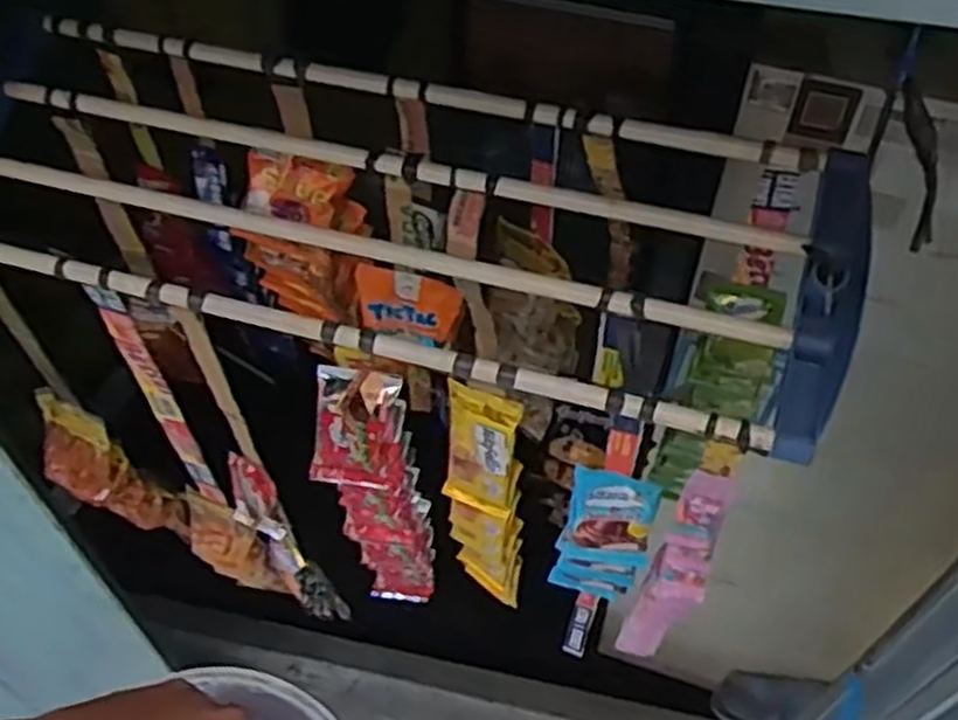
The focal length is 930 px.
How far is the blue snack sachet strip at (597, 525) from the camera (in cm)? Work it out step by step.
Opposite edges: (624, 475), (592, 596)
Physical span ≈ 11.4 cm
Apparent span = √((624 - 592)² + (596 - 475)²) = 125 px
Depth = focal length × physical span / apparent span = 930 × 11.4 / 125 = 84.8 cm
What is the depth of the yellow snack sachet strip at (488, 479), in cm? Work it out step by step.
Opposite edges: (485, 389), (485, 590)
Physical span ≈ 18.7 cm
Apparent span = 590 - 389 = 201 px
Depth = focal length × physical span / apparent span = 930 × 18.7 / 201 = 86.5 cm
